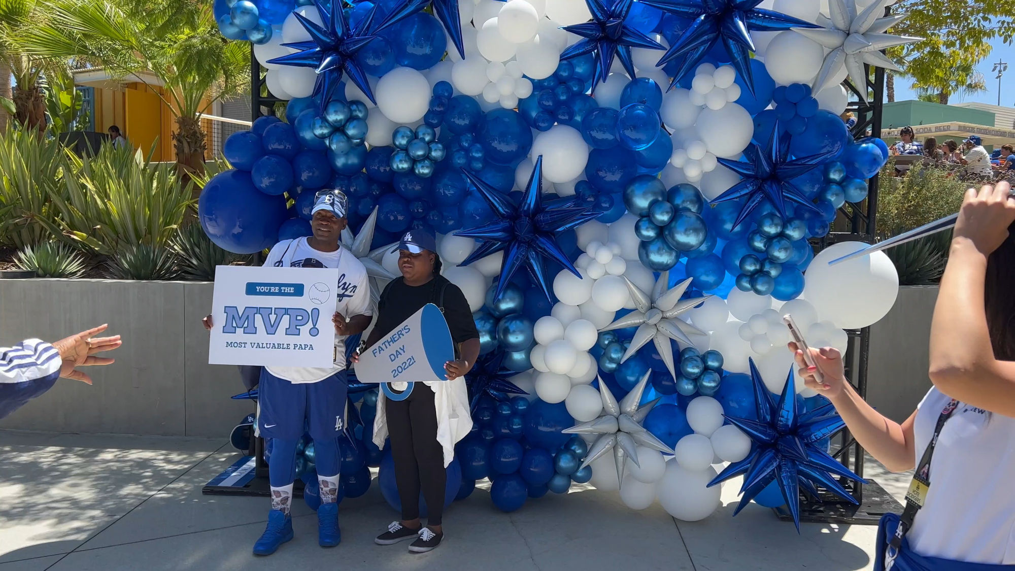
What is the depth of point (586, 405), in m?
4.38
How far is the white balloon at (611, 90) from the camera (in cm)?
431.2
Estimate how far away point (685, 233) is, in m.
4.15
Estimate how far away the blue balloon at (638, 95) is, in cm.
419.1
